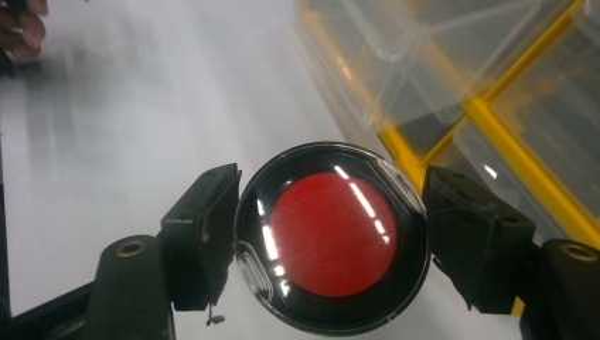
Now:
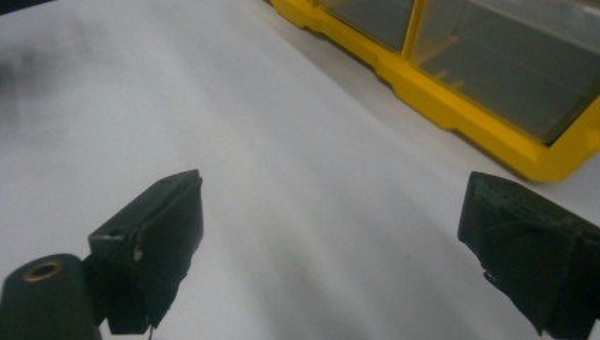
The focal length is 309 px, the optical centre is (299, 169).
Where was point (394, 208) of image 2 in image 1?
hidden
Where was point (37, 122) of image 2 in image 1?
[89, 139]
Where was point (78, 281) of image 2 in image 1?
on the gripper
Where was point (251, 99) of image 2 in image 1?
hidden
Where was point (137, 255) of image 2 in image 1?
on the gripper
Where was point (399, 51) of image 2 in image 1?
[418, 156]
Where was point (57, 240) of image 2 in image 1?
hidden
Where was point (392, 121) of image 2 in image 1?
hidden
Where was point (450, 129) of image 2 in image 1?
hidden
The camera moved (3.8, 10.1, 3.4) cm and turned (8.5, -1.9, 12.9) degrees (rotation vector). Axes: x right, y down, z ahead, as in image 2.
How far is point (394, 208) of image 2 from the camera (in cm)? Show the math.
In image 1: hidden, so can't triangulate
Estimated depth: about 20.0 cm
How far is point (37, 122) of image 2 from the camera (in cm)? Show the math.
In image 1: (89, 139)
Lens distortion: small
With the camera's turn undone = (89, 139) rotated by (-8.5, 1.9, -12.9) degrees = (106, 231)
Parallax in y = 231 - 122 = 109 px
Pixels from centre = 231 - 169 = 62 px
Depth = (focal length * move down - pixels from centre * move ahead) / parallax = (309 * 10.1 - 62 * 3.4) / 109 = (3120.9 - 210.8) / 109 = 2910.1 / 109 = 26.7 cm
